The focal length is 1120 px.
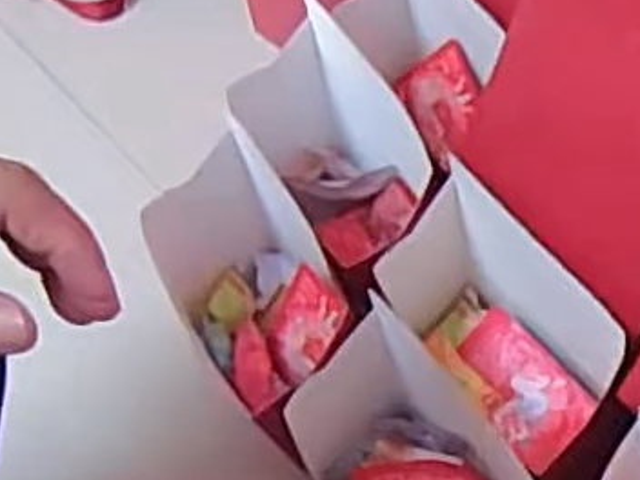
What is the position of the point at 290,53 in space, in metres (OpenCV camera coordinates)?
(-0.019, -0.122, 0.748)

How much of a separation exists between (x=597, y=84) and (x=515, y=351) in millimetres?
183

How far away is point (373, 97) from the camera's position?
0.70 m

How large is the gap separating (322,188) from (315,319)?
0.13 metres

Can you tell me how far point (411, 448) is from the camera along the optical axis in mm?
691

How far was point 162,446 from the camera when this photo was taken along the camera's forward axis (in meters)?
0.87

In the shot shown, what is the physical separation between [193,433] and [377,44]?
1.070ft

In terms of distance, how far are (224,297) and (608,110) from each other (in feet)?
0.96

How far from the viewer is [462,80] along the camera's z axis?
78.6cm

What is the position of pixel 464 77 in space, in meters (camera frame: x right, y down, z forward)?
(0.101, -0.113, 0.785)

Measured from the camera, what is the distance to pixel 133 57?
108.0 cm

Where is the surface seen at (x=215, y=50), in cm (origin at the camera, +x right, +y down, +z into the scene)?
(-9.7, -17.8, 108.1)

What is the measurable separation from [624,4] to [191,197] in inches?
11.10

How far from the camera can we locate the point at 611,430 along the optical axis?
1.877 feet

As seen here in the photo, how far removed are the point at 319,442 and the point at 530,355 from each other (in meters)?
0.15

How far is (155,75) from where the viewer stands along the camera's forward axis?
1.08 meters

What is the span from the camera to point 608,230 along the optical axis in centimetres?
62.9

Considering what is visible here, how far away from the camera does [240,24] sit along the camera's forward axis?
1.09 meters
